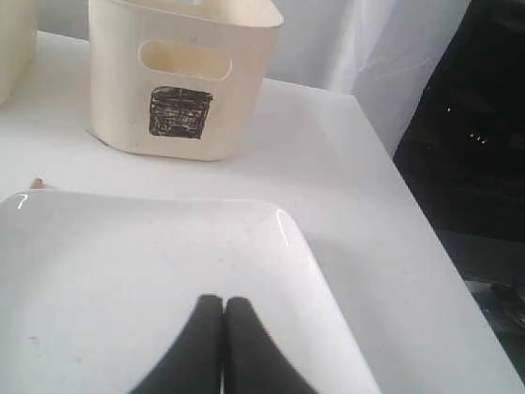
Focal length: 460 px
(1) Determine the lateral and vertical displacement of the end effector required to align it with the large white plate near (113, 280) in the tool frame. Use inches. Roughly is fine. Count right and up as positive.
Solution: (-3, -4)
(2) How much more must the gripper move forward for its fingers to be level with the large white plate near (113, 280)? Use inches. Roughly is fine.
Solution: 8
